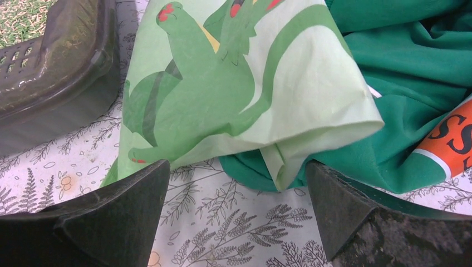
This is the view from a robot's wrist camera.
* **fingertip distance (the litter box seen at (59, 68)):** 150 mm
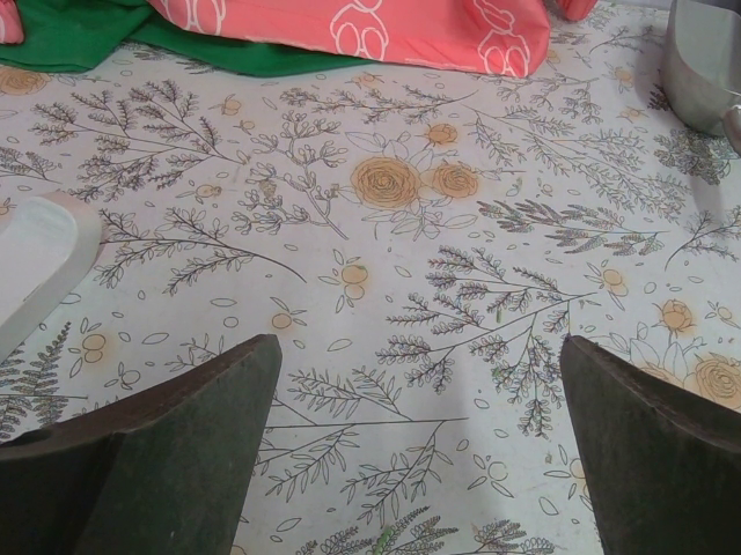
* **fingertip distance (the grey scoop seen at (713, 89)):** 284 mm
